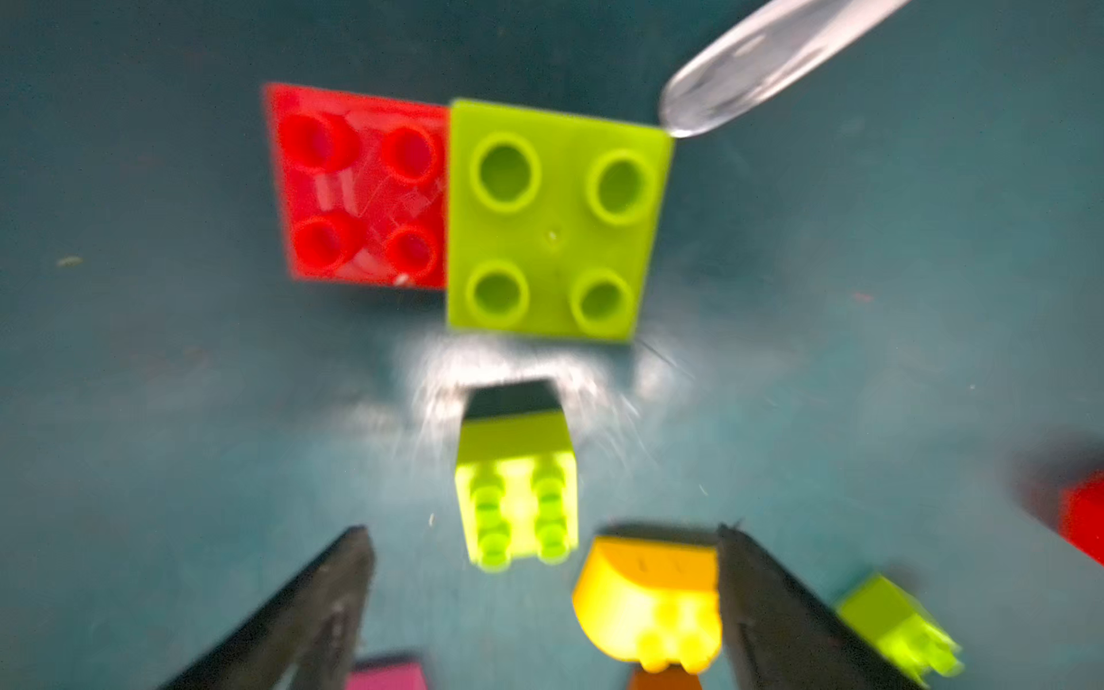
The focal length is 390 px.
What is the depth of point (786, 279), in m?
0.114
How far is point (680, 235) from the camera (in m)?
0.105
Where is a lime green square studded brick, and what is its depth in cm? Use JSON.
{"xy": [558, 183], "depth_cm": 5.9}
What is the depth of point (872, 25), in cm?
9.1
